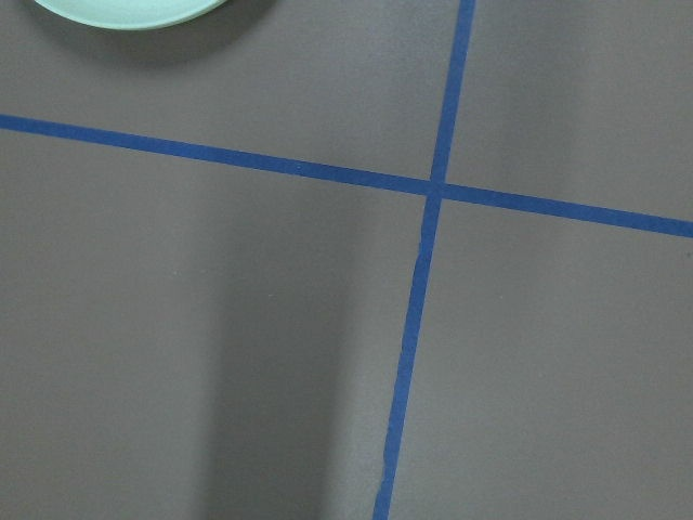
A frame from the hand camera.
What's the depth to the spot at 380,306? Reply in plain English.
It's about 33.9cm away.
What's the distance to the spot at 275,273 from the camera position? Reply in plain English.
I'd say 34.5cm.
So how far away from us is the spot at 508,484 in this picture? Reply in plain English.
It's 33.3cm away.
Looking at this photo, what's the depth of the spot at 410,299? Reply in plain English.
Around 33.7cm.
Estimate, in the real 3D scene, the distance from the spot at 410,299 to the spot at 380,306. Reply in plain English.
Close to 2.1cm.
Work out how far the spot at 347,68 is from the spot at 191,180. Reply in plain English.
Best guess: 13.2cm.
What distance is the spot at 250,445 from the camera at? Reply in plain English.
Roughly 34.8cm.
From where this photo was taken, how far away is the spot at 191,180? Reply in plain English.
The depth is 34.9cm.
